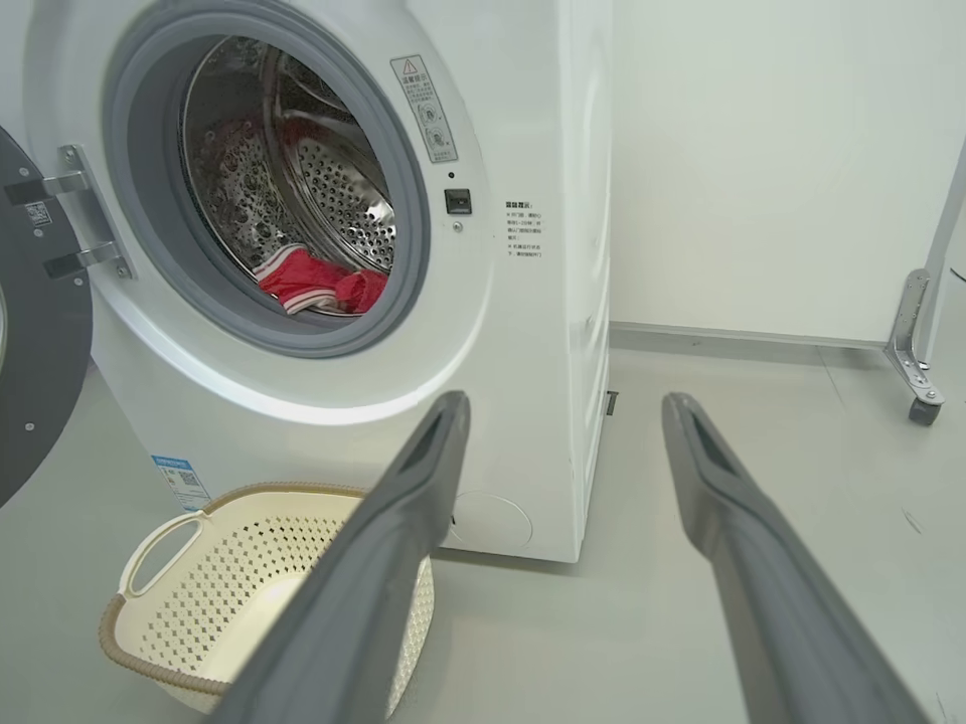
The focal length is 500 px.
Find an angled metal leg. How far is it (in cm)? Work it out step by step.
Position in the image: (911, 368)
Edges: (904, 284), (919, 423)
Size in the image = √((919 − 904)² + (423 − 284)²) = 140 px
Real size ≈ 25.5 cm
Depth = focal length × real size ÷ size in the image = 500 × 25.5 ÷ 140 = 91.1 cm
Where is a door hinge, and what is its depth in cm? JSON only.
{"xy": [74, 182], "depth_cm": 45.5}
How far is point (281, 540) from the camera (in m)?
0.613
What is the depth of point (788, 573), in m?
0.071
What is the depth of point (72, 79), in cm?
41.4
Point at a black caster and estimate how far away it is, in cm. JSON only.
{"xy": [924, 413], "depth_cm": 84.7}
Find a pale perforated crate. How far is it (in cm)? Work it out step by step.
Position in the image: (186, 624)
Edges: (142, 674), (277, 483)
Size in the image = √((277 − 142)² + (674 − 483)²) = 234 px
Real size ≈ 22.4 cm
Depth = focal length × real size ÷ size in the image = 500 × 22.4 ÷ 234 = 47.9 cm
